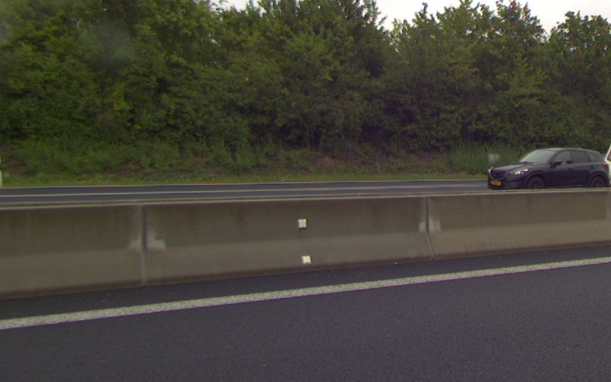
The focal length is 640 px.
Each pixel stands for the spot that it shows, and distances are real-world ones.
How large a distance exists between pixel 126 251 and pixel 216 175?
2279cm

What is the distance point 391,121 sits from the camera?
37321 millimetres

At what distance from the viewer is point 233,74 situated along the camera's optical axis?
34204 millimetres

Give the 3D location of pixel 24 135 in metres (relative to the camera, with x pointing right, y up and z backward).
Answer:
(-11.53, 2.34, -29.13)

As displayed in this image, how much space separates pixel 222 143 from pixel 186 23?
20.3 ft

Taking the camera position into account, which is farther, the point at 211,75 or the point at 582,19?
the point at 582,19

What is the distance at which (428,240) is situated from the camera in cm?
830

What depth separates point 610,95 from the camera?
150ft

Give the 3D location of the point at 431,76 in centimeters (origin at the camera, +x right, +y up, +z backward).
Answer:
(755, 660, -3724)

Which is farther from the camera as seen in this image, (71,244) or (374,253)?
(374,253)

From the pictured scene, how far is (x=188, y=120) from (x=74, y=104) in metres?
4.89

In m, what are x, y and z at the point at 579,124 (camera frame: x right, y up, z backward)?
(20.14, 4.65, -44.20)

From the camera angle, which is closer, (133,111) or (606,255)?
(606,255)

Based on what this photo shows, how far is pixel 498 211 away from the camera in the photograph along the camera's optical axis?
347 inches

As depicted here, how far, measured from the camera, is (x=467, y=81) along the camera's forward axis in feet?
127

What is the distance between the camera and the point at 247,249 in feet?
24.5

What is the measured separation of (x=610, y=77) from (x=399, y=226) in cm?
4846

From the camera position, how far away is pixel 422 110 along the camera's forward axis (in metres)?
37.8

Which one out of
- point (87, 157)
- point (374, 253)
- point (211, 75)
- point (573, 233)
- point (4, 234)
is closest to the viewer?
point (4, 234)

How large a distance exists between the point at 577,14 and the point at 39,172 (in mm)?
41366

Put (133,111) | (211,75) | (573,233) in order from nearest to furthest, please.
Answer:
(573,233) → (133,111) → (211,75)

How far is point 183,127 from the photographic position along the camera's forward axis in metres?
32.1

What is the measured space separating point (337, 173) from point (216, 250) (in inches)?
912
